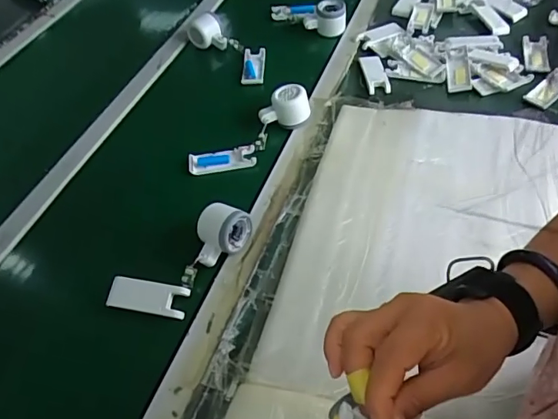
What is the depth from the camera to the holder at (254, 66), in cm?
91.8
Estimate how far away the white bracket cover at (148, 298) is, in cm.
61.8
